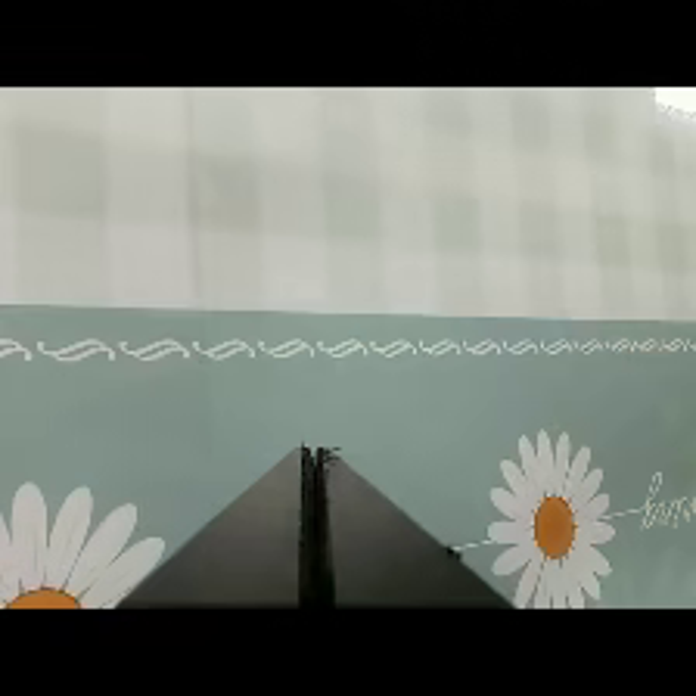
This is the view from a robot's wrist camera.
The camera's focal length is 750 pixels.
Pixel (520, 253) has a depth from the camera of 47 cm.
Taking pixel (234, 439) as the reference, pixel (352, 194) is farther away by 5 cm.
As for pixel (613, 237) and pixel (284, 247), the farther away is pixel (613, 237).
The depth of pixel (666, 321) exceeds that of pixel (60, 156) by 24 cm.
